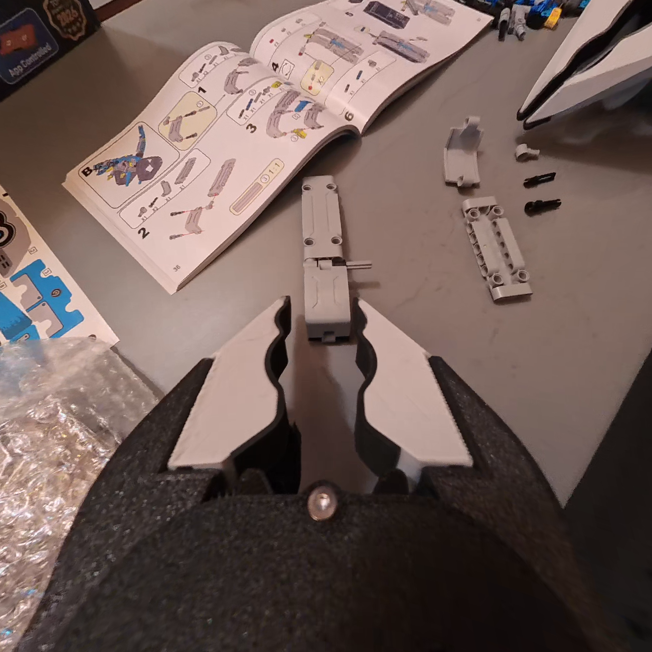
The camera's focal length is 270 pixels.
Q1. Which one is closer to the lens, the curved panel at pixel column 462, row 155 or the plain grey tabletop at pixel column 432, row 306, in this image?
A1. The plain grey tabletop is nearer.

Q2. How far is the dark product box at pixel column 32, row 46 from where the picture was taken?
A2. Its depth is about 21.6cm.

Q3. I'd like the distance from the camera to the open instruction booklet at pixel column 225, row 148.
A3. About 18.8cm from the camera.

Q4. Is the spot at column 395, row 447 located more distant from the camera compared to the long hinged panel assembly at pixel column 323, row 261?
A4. no

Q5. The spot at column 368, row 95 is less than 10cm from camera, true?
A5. no

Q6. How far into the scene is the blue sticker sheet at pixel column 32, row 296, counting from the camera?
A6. That's 17.0cm.

